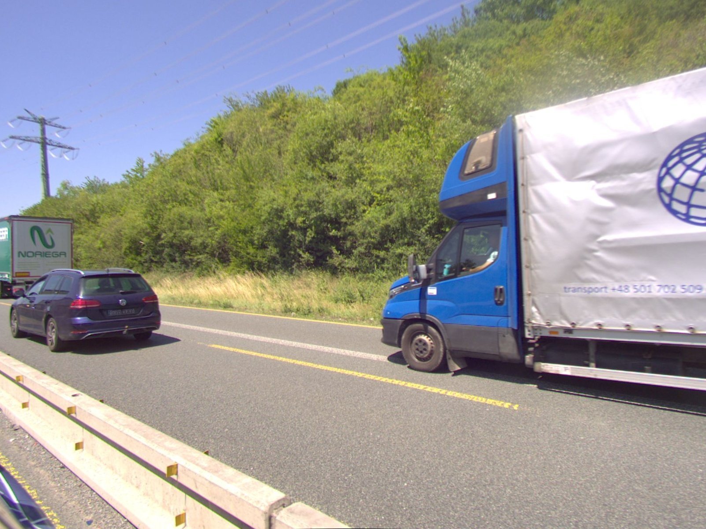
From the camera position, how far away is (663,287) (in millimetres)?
4112

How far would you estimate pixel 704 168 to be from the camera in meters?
3.89

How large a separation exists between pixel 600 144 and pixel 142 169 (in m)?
52.0

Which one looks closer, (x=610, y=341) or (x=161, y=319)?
(x=610, y=341)

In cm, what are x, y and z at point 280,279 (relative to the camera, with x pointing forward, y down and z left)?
(1856, 60, 306)

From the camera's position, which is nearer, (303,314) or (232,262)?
(303,314)

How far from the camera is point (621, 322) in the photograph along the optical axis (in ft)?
14.7

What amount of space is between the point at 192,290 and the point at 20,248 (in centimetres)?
1747

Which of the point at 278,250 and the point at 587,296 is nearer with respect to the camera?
the point at 587,296

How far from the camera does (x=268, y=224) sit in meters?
17.7

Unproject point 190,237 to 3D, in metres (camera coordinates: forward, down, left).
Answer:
(22.68, -1.37, 8.40)

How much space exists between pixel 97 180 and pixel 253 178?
52102 mm

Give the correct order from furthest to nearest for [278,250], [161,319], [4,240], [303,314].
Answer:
[4,240] → [278,250] → [303,314] → [161,319]

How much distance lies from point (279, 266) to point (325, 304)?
20.9ft

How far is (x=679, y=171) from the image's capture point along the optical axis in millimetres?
3989

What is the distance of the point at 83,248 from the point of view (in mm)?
21326

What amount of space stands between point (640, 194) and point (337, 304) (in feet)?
33.7

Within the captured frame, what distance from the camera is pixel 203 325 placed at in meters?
6.98

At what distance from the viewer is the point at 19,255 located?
19110mm

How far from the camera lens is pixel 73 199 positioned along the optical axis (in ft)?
154

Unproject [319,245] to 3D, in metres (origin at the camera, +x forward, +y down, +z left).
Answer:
(17.08, -0.71, 1.31)

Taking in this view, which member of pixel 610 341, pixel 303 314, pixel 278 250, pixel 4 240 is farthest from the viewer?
pixel 4 240

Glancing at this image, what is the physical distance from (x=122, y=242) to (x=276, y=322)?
882 inches
